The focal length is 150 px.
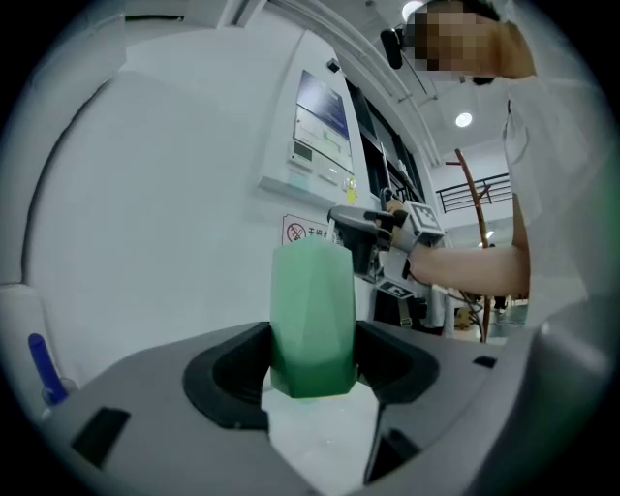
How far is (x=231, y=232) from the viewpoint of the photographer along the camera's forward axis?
0.31 metres

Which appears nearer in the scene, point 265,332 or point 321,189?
point 265,332

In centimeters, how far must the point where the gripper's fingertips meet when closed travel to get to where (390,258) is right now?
14.0

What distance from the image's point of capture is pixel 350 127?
666 mm

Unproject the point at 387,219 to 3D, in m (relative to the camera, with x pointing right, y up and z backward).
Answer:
(0.122, 0.045, -0.218)

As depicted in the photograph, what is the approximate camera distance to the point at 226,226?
1.007 ft

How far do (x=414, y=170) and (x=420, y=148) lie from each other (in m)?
1.07

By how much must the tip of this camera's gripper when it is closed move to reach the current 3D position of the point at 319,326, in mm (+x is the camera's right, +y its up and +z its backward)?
(-4, 12, 40)

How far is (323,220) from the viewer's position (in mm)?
499

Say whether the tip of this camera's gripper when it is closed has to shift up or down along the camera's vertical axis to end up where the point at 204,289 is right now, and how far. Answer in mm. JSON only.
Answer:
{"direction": "down", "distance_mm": 35}

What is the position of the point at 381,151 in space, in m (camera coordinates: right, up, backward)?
(0.928, 1.289, -1.643)

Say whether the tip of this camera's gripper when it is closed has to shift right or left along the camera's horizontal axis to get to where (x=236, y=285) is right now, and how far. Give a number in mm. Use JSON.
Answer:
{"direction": "left", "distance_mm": 178}

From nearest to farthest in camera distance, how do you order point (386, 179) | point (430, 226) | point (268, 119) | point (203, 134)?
point (430, 226)
point (203, 134)
point (268, 119)
point (386, 179)

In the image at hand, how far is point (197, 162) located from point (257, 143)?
0.19 metres

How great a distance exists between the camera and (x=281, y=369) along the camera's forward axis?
0.224 feet

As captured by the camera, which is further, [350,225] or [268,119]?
[268,119]

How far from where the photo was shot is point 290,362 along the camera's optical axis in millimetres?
66

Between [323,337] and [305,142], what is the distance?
54.1cm

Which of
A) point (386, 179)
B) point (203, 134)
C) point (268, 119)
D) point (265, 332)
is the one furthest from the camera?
point (386, 179)

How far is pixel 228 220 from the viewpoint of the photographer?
12.26 inches

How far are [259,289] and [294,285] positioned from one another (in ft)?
0.96

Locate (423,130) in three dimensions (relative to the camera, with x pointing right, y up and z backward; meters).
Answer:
(3.279, 3.445, -2.940)

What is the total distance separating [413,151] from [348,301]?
5.86 metres

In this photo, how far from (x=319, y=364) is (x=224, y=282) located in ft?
0.98

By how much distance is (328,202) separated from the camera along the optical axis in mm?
477

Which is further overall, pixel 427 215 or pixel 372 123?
pixel 372 123

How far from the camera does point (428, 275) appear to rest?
0.19 metres
